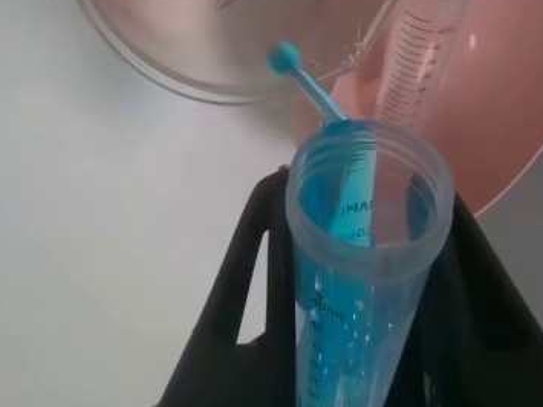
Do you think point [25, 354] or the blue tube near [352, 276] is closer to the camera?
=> The blue tube near [352, 276].
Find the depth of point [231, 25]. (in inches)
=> 8.7 inches.
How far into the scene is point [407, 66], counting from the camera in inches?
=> 9.8 inches.
